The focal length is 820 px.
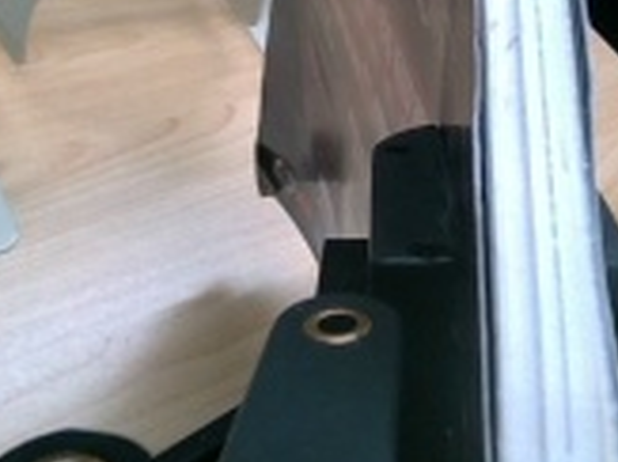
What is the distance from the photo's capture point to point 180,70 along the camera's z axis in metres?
0.417

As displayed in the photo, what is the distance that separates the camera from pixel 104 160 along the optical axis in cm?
36.9

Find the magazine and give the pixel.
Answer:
(475, 35)

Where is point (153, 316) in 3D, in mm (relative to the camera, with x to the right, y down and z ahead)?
(-60, 33, 336)

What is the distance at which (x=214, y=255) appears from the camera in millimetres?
363

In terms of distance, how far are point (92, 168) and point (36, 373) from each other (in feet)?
0.316

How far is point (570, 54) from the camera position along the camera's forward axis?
0.077 m

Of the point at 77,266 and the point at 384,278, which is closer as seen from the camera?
the point at 384,278

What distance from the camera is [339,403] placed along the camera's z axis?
0.214 feet

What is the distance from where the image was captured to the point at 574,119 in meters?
0.075

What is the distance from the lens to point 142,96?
1.307 feet

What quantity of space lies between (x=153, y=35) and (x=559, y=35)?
14.62 inches

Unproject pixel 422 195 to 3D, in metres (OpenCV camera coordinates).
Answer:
(0.013, -0.004, 0.092)

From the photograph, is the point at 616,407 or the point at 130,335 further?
the point at 130,335

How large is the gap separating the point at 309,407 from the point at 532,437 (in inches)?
0.69

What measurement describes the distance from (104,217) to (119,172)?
0.026 metres

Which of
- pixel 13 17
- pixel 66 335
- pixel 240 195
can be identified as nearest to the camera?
pixel 66 335

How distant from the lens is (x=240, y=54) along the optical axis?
44.1 centimetres
